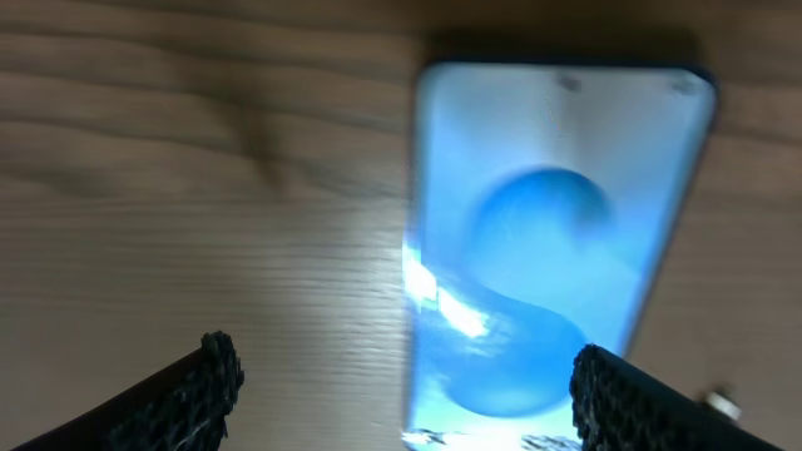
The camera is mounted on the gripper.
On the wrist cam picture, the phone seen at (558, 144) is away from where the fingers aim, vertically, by 1.8 inches up.
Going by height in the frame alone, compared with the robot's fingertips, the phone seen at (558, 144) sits higher.
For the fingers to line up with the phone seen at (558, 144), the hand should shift 1.6 inches right.
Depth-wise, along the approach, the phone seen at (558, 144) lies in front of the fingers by 1.3 inches.
